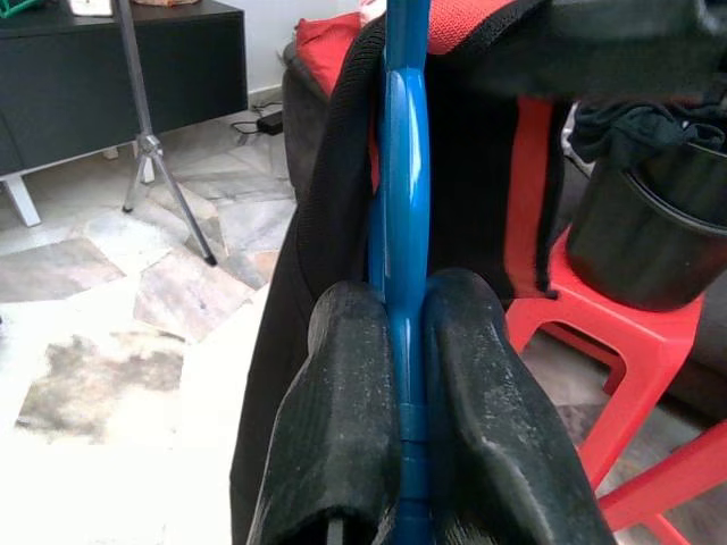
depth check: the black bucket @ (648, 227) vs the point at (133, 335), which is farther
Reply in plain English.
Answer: It's the point at (133, 335).
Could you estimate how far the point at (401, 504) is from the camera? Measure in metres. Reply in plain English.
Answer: Maybe 0.068 meters.
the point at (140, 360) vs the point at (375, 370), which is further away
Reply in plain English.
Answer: Probably the point at (140, 360).
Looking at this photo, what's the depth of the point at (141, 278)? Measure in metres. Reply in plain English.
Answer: Roughly 1.220 meters.
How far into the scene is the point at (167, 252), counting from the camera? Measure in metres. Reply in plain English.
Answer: 1.309 meters, roughly.
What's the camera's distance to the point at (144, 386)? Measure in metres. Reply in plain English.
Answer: 0.993 meters.
